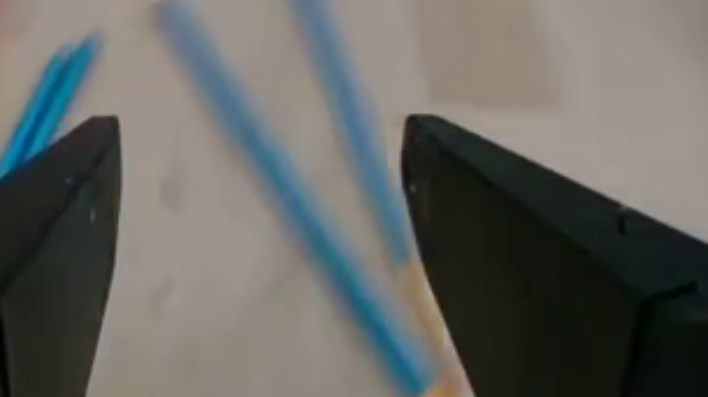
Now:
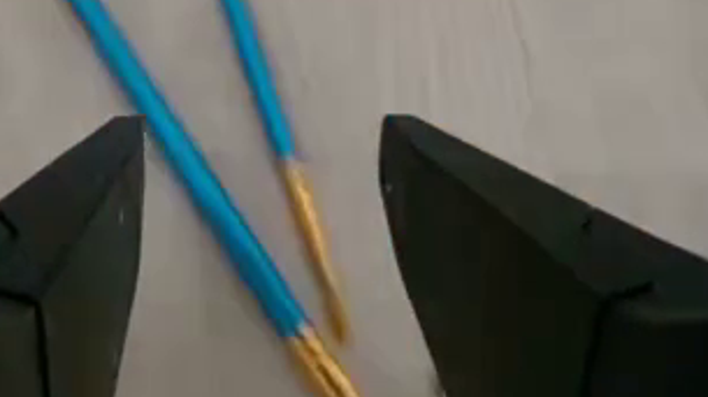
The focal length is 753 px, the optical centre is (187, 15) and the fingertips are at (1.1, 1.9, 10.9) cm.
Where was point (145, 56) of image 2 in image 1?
[297, 168]
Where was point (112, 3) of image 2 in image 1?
[270, 120]
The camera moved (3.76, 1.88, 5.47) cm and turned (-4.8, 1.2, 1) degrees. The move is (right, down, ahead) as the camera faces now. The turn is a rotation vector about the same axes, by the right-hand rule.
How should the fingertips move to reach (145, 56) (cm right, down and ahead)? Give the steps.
In image 1: (297, 168)
Lens distortion: small
Corrected for the turn = (297, 168) rotated by (4.8, -1.2, -1) degrees = (282, 101)
Disparity in x = 282 - 145 = 137 px
Pixels from centre = 282 - 187 = 95 px
Depth = (focal length * move right - pixels from centre * move ahead) / disparity = (753 * 3.76 - 95 * 5.47) / 137 = (2831.28 - 519.65) / 137 = 2311.63 / 137 = 16.9 cm
Right of the camera = (x - centre x) * depth / focal length = (145 - 187) * 16.9 / 753 = -0.9 cm
Down from the camera = (y - centre y) * depth / focal length = (56 - 15) * 16.9 / 753 = 0.9 cm
Offset = (right, down, depth) - fingertips = (-0.9, 0.9, 16.9) - (1.1, 1.9, 10.9) = (-2.0, -1.0, 6.0) cm
Would closing now pinch that exact spot? no
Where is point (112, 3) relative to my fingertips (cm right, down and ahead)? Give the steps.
In image 1: (270, 120)
Lens distortion: small
Corrected for the turn = (270, 120) rotated by (4.8, -1.2, -1) degrees = (255, 55)
Disparity in x = 255 - 112 = 143 px
Pixels from centre = 255 - 187 = 68 px
Depth = (focal length * move right - pixels from centre * move ahead) / disparity = (753 * 3.76 - 68 * 5.47) / 143 = (2831.28 - 371.96) / 143 = 2459.32 / 143 = 17.2 cm
Right of the camera = (x - centre x) * depth / focal length = (112 - 187) * 17.2 / 753 = -1.7 cm
Down from the camera = (y - centre y) * depth / focal length = (3 - 15) * 17.2 / 753 = -0.3 cm
Offset = (right, down, depth) - fingertips = (-1.7, -0.3, 17.2) - (1.1, 1.9, 10.9) = (-2.8, -2.2, 6.3) cm
Would closing now pinch that exact spot? no
